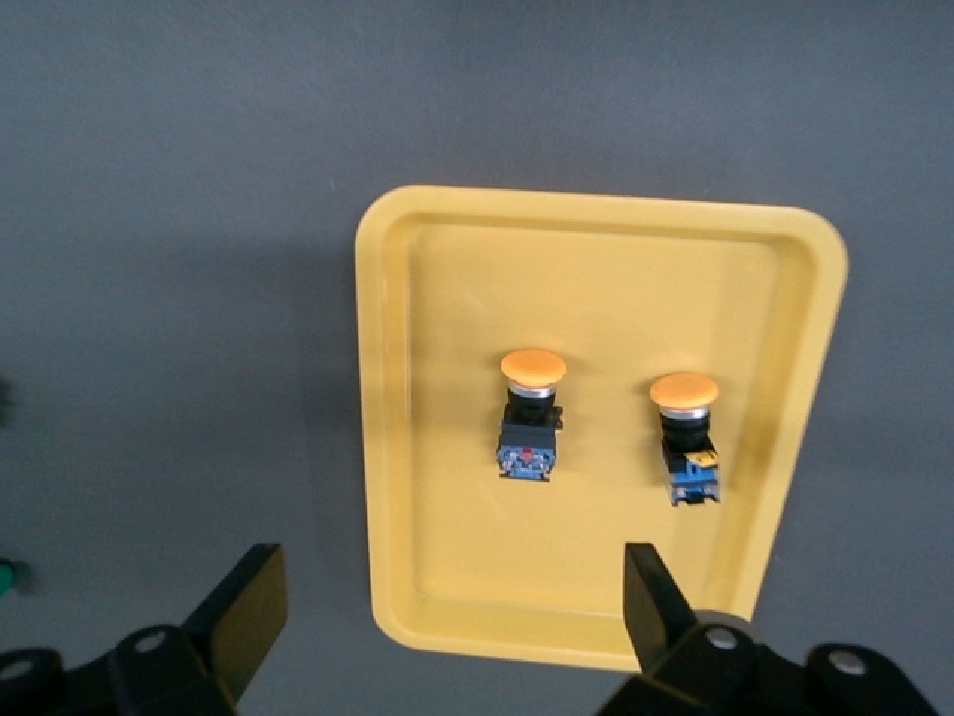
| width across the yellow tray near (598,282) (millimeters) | 266 |
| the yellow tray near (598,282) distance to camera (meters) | 0.345 |
